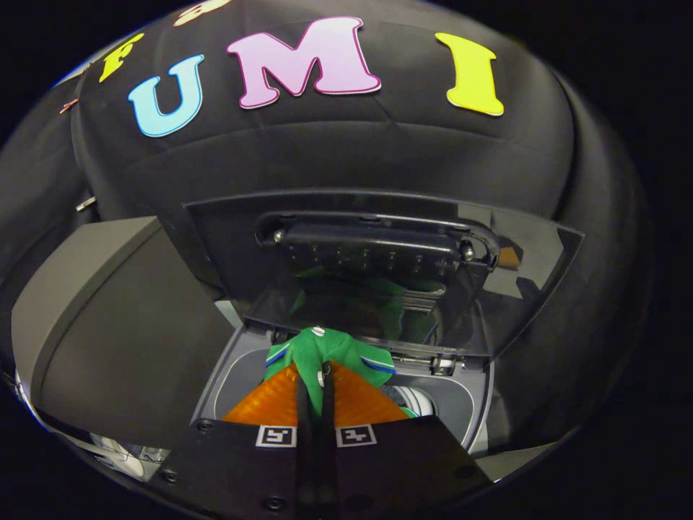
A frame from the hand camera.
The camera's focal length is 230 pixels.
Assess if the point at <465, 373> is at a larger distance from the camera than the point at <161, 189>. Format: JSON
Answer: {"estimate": false}
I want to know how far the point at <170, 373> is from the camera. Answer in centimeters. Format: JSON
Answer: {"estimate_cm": 21}
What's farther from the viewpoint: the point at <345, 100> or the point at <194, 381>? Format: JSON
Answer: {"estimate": "point at <345, 100>"}
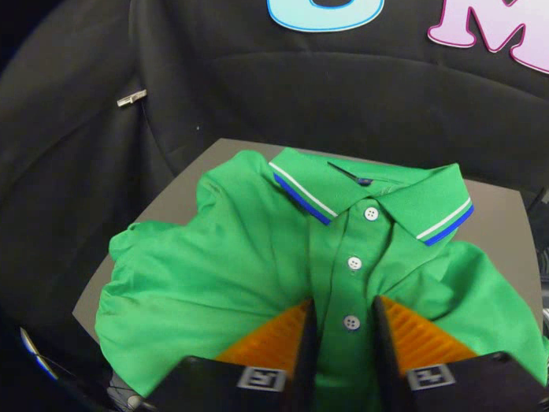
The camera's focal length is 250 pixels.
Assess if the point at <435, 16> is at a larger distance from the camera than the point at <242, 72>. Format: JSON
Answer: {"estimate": false}
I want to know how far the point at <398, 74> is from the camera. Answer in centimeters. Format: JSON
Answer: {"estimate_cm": 48}
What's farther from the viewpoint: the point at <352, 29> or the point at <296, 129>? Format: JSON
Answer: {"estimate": "point at <296, 129>"}
